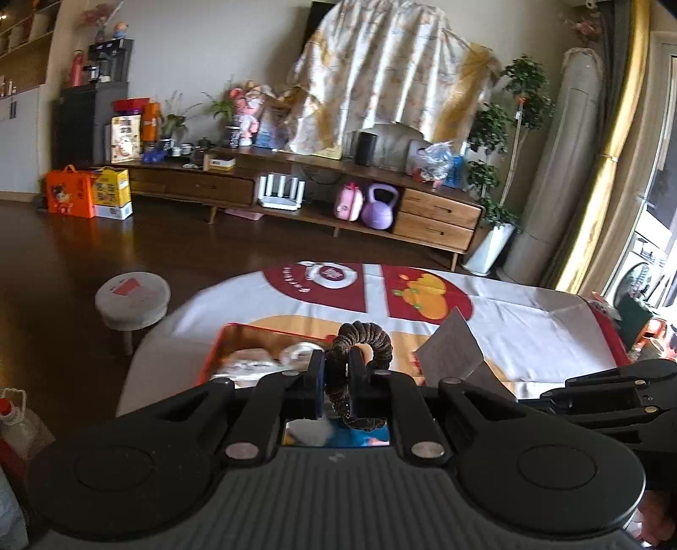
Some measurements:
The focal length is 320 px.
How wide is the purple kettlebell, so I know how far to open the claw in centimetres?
16.3
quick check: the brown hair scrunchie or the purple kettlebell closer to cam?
brown hair scrunchie
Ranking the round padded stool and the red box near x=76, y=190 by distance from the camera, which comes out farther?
red box
